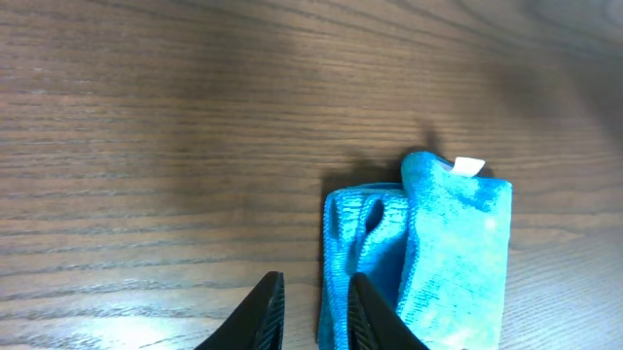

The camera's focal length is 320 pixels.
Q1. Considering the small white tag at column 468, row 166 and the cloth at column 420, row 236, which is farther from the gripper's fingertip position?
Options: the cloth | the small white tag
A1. the small white tag

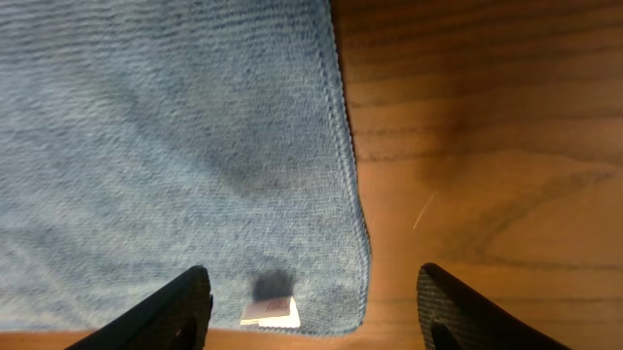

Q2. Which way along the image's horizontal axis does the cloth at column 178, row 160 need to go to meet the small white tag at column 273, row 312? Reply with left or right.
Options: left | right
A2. right

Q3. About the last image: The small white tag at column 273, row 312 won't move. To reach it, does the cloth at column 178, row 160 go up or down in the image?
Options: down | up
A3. down

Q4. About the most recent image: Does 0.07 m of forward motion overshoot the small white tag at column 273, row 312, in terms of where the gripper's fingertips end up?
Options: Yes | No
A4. Yes

